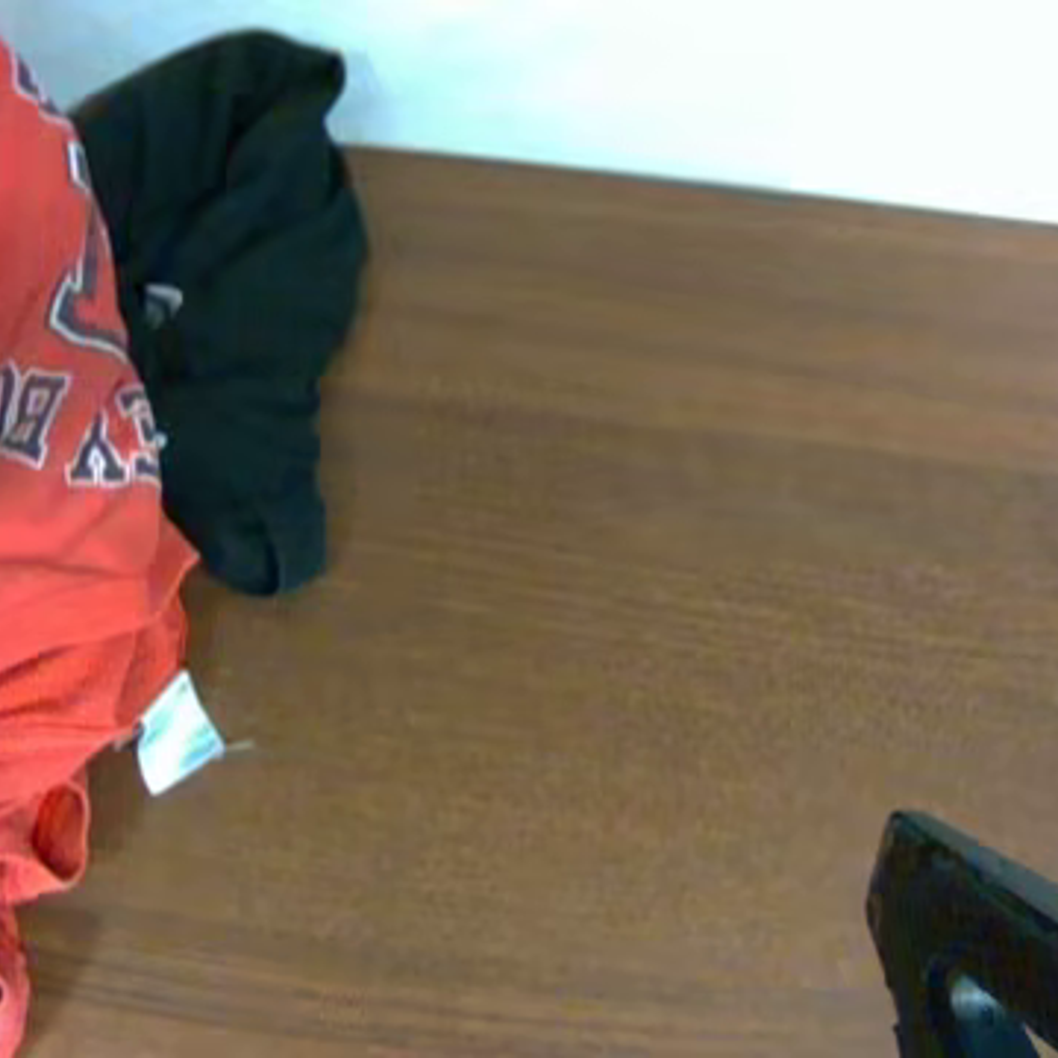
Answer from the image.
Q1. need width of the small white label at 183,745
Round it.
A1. 3 centimetres.

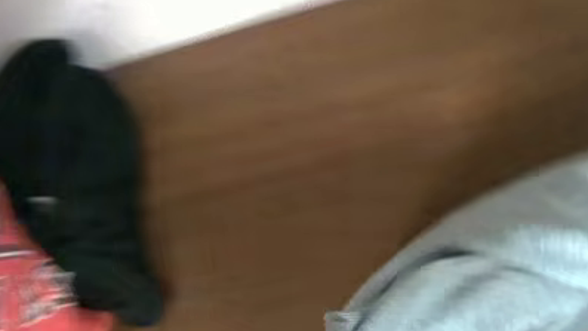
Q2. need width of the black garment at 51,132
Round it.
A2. 11 centimetres.

